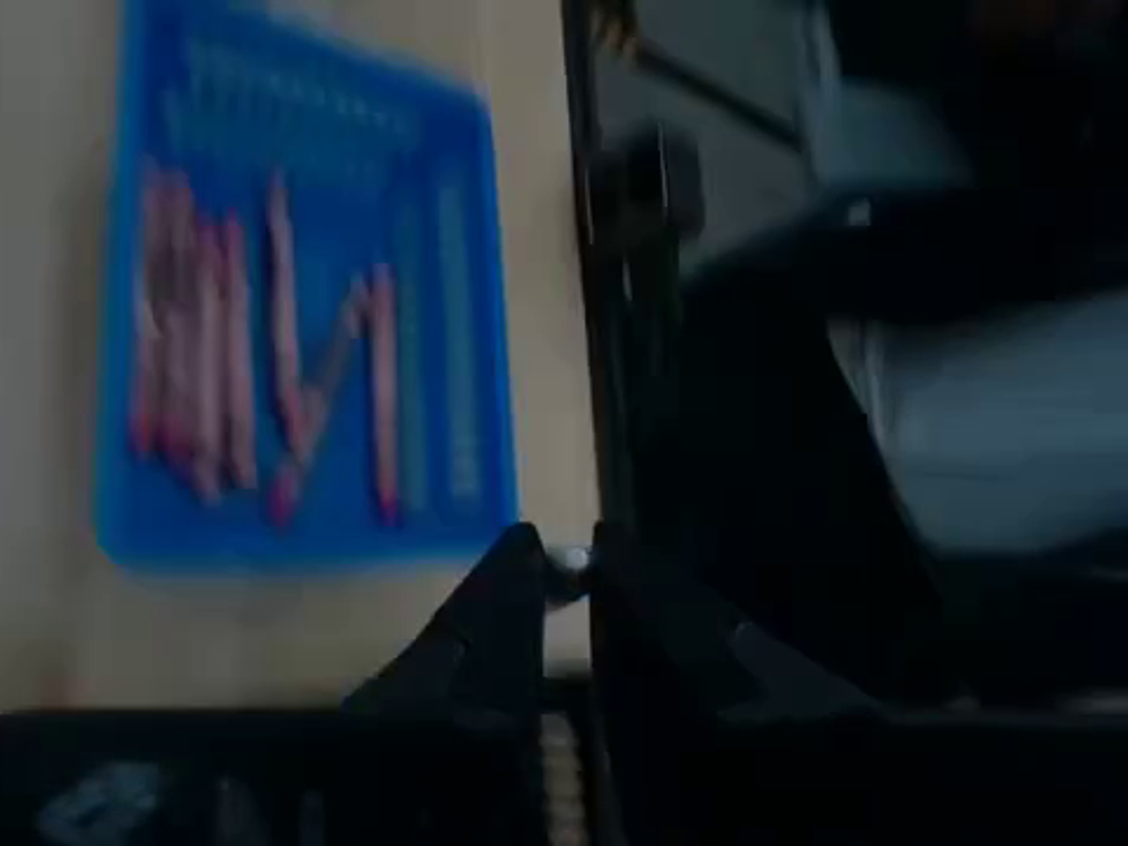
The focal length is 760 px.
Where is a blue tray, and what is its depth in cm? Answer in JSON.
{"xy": [252, 102], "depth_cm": 23.5}
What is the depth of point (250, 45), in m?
0.216
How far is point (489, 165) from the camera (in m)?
0.251
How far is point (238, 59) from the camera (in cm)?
21.9
